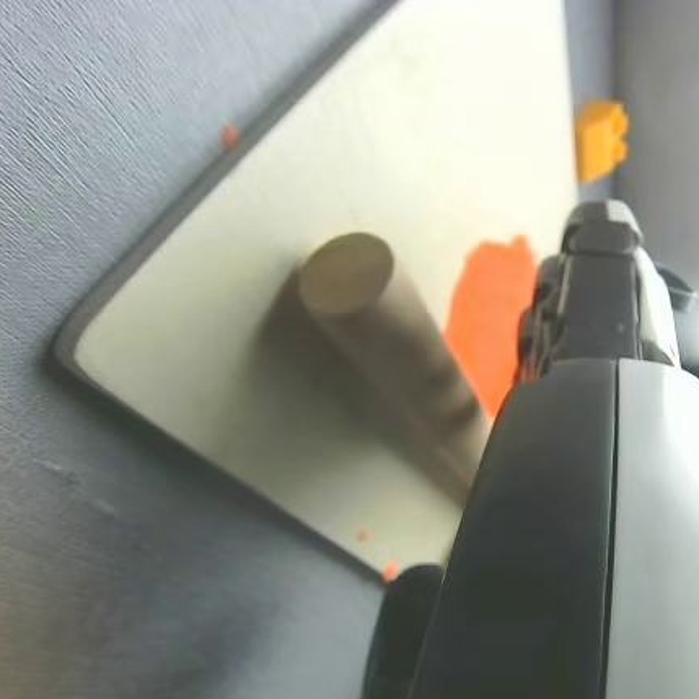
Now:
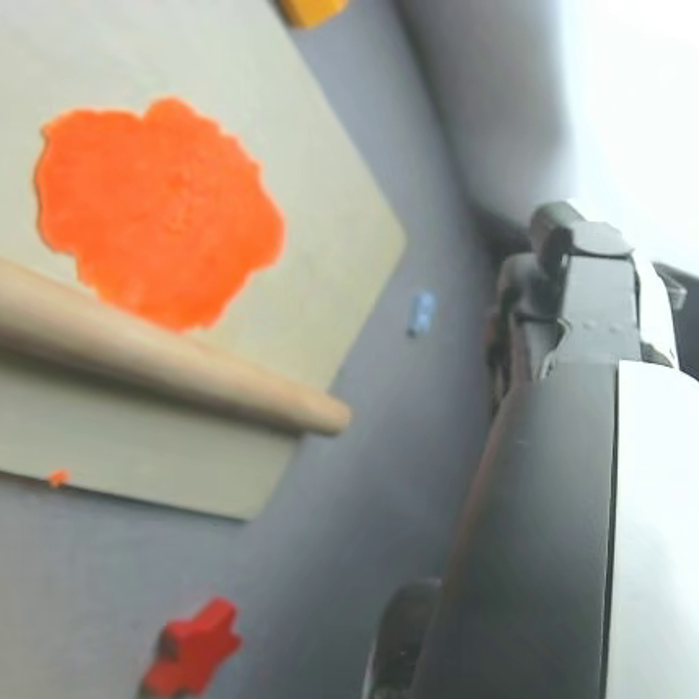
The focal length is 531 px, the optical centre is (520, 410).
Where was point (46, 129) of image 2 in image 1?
[466, 255]
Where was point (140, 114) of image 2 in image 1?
[508, 245]
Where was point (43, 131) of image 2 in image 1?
[465, 256]
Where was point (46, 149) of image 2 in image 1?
[463, 271]
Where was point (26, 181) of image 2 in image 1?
[449, 297]
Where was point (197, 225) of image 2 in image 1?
[508, 338]
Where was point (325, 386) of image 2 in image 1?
hidden
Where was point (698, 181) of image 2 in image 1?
out of view
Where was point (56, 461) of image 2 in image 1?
[394, 555]
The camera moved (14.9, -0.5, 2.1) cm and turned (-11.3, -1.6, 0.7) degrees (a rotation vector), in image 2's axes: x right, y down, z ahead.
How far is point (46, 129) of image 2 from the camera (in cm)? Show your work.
In image 1: (466, 255)
Lens distortion: too large to triangulate
Estimated depth ≈ 17.6 cm
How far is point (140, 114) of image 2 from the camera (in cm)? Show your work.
In image 1: (508, 245)
Lens distortion: too large to triangulate
Estimated depth ≈ 20.2 cm
